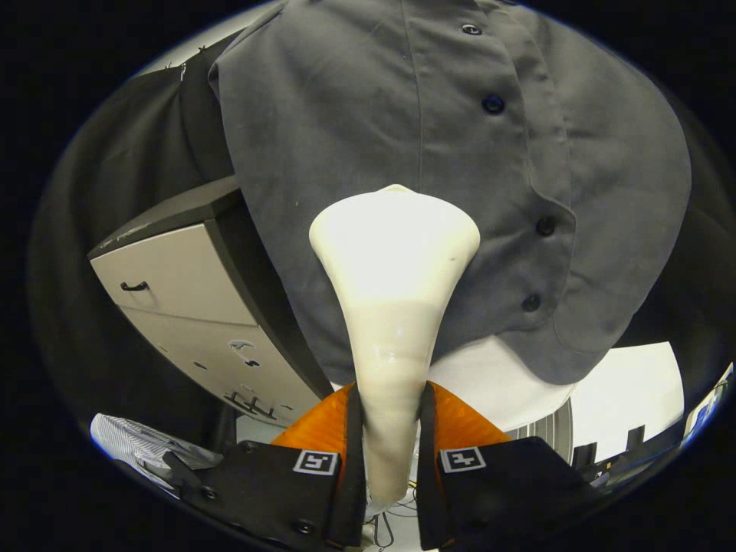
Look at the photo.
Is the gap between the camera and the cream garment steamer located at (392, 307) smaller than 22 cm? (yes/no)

Yes.

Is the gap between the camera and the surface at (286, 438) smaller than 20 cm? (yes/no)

Yes.

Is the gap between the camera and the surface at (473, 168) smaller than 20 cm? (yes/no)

Yes.

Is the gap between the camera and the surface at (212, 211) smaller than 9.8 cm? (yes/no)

No.

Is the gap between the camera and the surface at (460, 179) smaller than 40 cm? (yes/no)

Yes.

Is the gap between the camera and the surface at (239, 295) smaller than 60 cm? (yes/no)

Yes.

